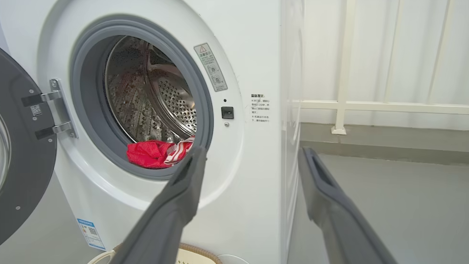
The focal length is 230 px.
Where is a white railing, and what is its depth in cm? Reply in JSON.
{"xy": [341, 105], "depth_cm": 126.2}
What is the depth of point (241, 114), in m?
0.413
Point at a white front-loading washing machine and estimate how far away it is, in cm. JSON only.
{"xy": [152, 28], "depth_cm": 40.2}
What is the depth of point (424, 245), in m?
0.686
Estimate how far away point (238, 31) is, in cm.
34.6
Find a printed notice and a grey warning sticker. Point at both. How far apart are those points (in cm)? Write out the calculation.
Printed notice: at (260, 102), depth ≈ 37.7 cm
Grey warning sticker: at (203, 49), depth ≈ 39.1 cm
Gap across the image ≈ 13.1 cm
Depth gap = 39.1 - 37.7 = 1.4 cm
Total distance = √(gap across the image² + depth gap²) = √(13.1² + 1.4²) = 13.2 cm
